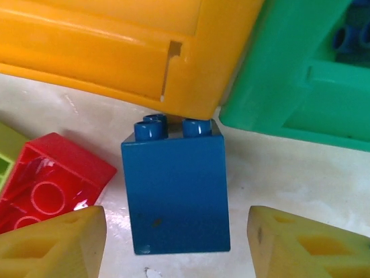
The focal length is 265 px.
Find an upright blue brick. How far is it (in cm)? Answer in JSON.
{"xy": [175, 190], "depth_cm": 8.2}
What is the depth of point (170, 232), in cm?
8.3
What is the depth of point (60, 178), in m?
0.094
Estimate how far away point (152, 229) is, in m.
0.084
